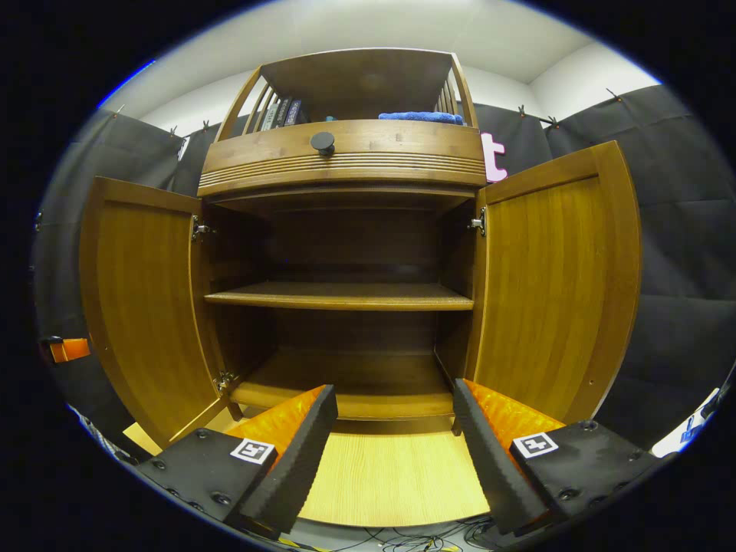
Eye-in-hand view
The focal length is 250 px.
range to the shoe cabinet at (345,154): 38.0 cm
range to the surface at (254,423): 9.2 cm
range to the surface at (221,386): 44.4 cm
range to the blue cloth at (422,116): 40.3 cm
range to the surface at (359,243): 73.0 cm
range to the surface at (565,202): 18.5 cm
